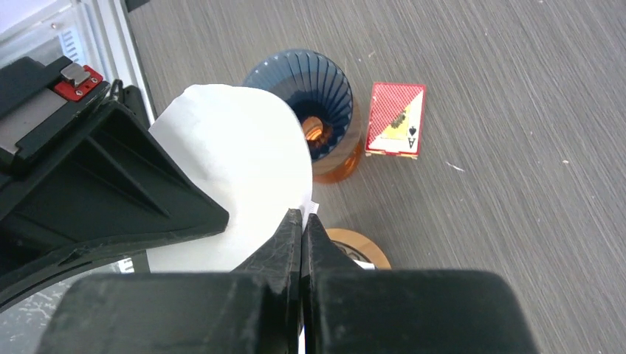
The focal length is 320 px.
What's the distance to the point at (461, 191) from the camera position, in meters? It's roughly 0.397 m from the lens.
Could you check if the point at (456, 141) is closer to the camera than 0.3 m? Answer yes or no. No.
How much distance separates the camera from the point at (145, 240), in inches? Looks like 5.1 in.
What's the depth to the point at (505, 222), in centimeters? 38.4 cm or so.
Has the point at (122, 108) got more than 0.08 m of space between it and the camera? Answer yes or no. Yes.
